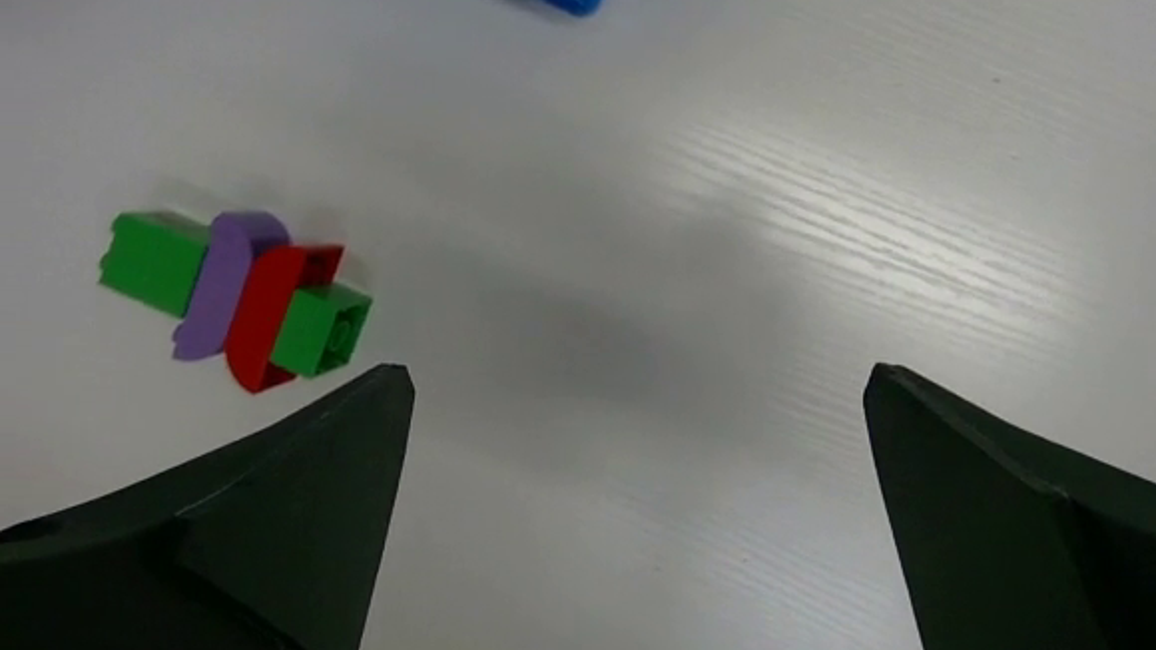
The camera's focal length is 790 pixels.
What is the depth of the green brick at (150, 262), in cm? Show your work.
Actual span ≈ 3.7 cm
Edge pixels: (138, 299), (168, 212)
Span in pixels = √((168 − 138)² + (299 − 212)²) = 92 px
Distance = focal length × actual span ÷ span in pixels = 790 × 3.7 ÷ 92 = 31.8 cm
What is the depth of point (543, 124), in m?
0.320
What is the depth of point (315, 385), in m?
0.337
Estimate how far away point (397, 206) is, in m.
0.328
